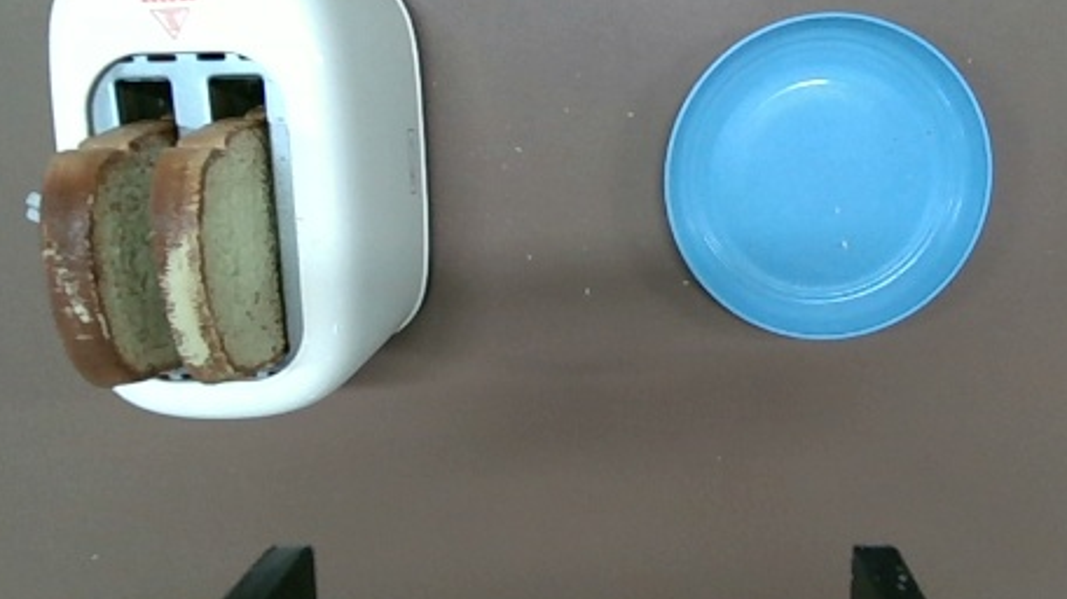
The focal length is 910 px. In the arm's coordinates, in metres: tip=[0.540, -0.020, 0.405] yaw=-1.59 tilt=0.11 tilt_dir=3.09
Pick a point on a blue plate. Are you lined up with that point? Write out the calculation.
Blue plate: at (827, 183)
Spot straight below the gripper: (630, 191)
Offset right in the image: about 0.122 m
Offset up in the image: about 0.004 m
Image right, in the arm's axes = (cos(yaw), sin(yaw)) = (cos(-1.59), sin(-1.59)) = (-0.019, -1.000)
Image up, in the arm's axes = (-sin(yaw), cos(yaw)) = (1.000, -0.019)
Move = offset right * image right + offset up * image up = 0.122 * (-0.019, -1.000) + 0.004 * (1.000, -0.019) = (0.002, -0.122) m
Target = tip + move = (0.540, -0.020) + (0.002, -0.122) = (0.542, -0.142) m
Distance to move = sqrt(0.002^2 + (-0.122)^2) = 0.122 m
Lined up (within 0.02 m)? 0.122 >= 0.02, so no
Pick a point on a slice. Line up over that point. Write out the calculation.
Slice: at (99, 183)
Spot straight below the gripper: (630, 191)
Offset right in the image: about -0.203 m
Offset up in the image: about 0.043 m
Image right, in the arm's axes = (cos(yaw), sin(yaw)) = (cos(-1.59), sin(-1.59)) = (-0.019, -1.000)
Image up, in the arm's axes = (-sin(yaw), cos(yaw)) = (1.000, -0.019)
Move = offset right * image right + offset up * image up = -0.203 * (-0.019, -1.000) + 0.043 * (1.000, -0.019) = (0.047, 0.202) m
Target = tip + move = (0.540, -0.020) + (0.047, 0.202) = (0.587, 0.182) m
Distance to move = sqrt(0.047^2 + 0.202^2) = 0.207 m
Lined up before moving (within 0.02 m)? 0.207 >= 0.02, so no
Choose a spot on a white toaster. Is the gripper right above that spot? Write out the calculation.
White toaster: at (197, 31)
Spot straight below the gripper: (630, 191)
Offset right in the image: about -0.185 m
Offset up in the image: about 0.101 m
Image right, in the arm's axes = (cos(yaw), sin(yaw)) = (cos(-1.59), sin(-1.59)) = (-0.019, -1.000)
Image up, in the arm's axes = (-sin(yaw), cos(yaw)) = (1.000, -0.019)
Move = offset right * image right + offset up * image up = -0.185 * (-0.019, -1.000) + 0.101 * (1.000, -0.019) = (0.105, 0.183) m
Target = tip + move = (0.540, -0.020) + (0.105, 0.183) = (0.645, 0.163) m
Distance to move = sqrt(0.105^2 + 0.183^2) = 0.211 m
Lined up (within 0.02 m)? 0.211 >= 0.02, so no
